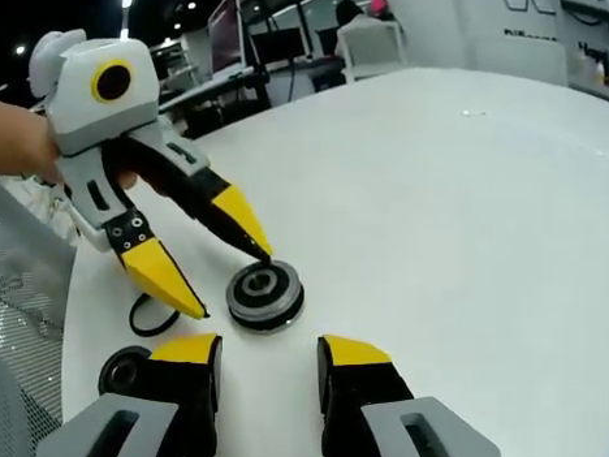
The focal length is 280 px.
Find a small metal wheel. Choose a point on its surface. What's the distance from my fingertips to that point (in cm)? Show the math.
Where the fingertips would meet: pixel (278, 325), depth ~ 12.5 cm
Small metal wheel: pixel (264, 293), depth ~ 13.7 cm
Forward = object depth - fingertip depth = 13.7 - 12.5 = 1.2 cm
Right of the fingertips ~ -0.7 cm
Down from the fingertips ~ -1.3 cm
Total distance = sqrt(forward**2 + right**2 + down**2) = sqrt(1.2**2 + (-0.7)**2 + (-1.3)**2) = 1.9 cm
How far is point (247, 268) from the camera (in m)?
0.159
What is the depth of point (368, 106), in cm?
48.9
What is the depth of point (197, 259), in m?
0.212
